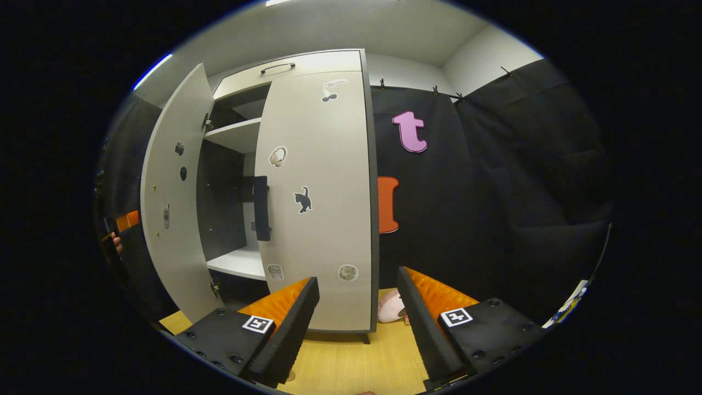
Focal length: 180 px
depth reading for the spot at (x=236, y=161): 23.5 in
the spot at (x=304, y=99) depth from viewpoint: 13.8 in
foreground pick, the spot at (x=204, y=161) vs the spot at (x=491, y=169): the spot at (x=204, y=161)
